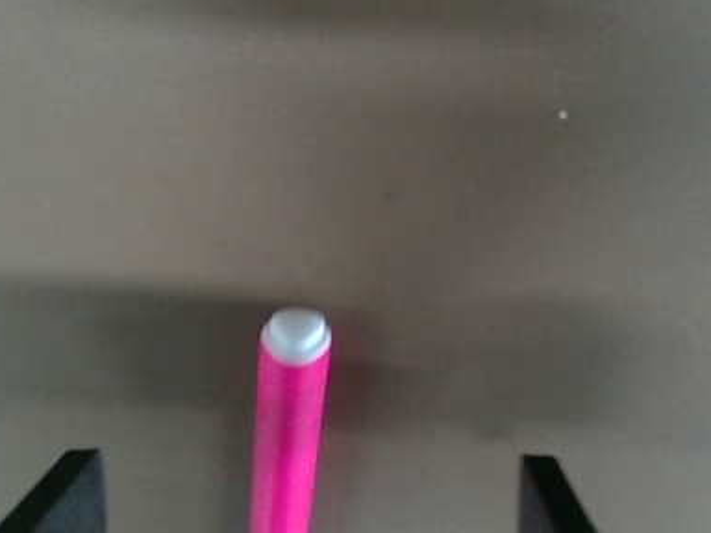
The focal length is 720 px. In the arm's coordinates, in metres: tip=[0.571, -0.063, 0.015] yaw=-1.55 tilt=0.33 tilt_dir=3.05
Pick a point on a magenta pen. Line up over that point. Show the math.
Magenta pen: at (286, 489)
Going straight down, the gripper lands at: (322, 433)
Offset right in the picture: about -0.010 m
Offset up in the picture: about -0.016 m
Picture right, in the arm's axes = (cos(yaw), sin(yaw)) = (cos(-1.55), sin(-1.55)) = (0.021, -1.000)
Picture up, in the arm's axes = (-sin(yaw), cos(yaw)) = (1.000, 0.021)
Move = offset right * picture right + offset up * picture up = -0.010 * (0.021, -1.000) + (-0.016) * (1.000, 0.021) = (-0.016, 0.010) m
New position = tip + move = (0.571, -0.063) + (-0.016, 0.010) = (0.555, -0.053) m
Length of the move = sqrt((-0.016)^2 + 0.010^2) = 0.019 m
Lined up to begin with (within 0.02 m)? 0.019 < 0.02, so yes
